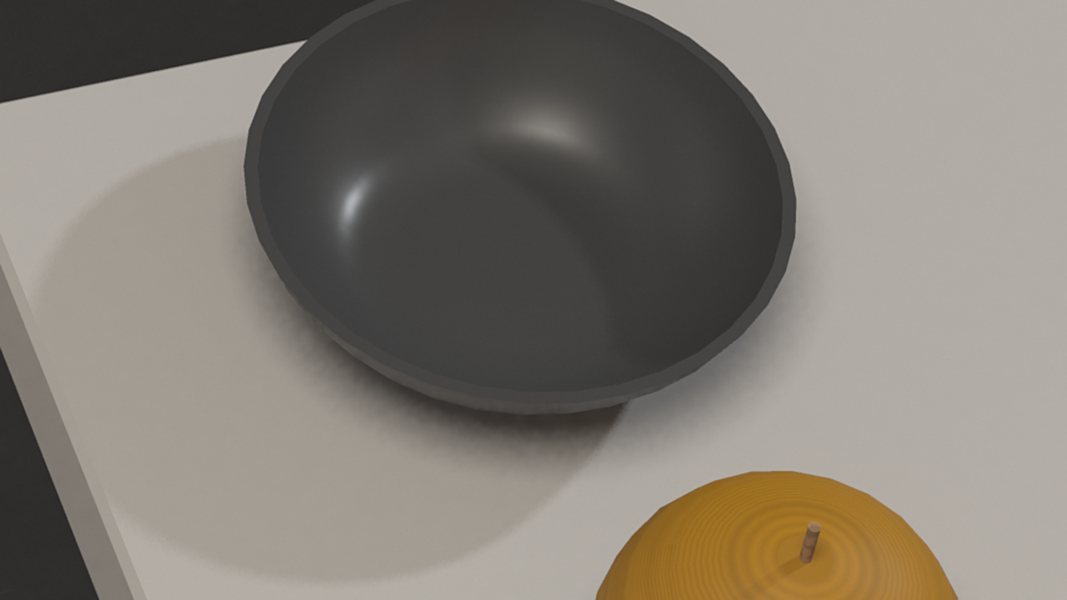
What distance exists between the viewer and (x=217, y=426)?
3.105ft

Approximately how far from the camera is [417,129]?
39.14 inches

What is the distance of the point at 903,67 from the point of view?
3.397 feet

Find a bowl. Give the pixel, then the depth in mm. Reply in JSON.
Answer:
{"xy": [519, 199], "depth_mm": 991}

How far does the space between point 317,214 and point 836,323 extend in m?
0.116

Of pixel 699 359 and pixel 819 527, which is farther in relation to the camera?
pixel 699 359

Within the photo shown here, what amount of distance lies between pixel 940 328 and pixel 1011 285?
22mm

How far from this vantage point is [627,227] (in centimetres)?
98.9

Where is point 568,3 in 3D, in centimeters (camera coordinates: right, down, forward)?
(0.8, -6.6, 99.4)

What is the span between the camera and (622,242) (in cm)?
98.7

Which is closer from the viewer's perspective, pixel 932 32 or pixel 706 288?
pixel 706 288

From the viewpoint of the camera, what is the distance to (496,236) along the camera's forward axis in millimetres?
983

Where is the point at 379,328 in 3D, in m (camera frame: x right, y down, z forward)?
(-0.033, 0.006, 0.960)

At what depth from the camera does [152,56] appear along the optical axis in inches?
46.68

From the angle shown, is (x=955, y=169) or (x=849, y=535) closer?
(x=849, y=535)

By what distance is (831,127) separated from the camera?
1021 millimetres

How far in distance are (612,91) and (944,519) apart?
0.124 m

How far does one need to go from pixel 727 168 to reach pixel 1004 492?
9.4 cm
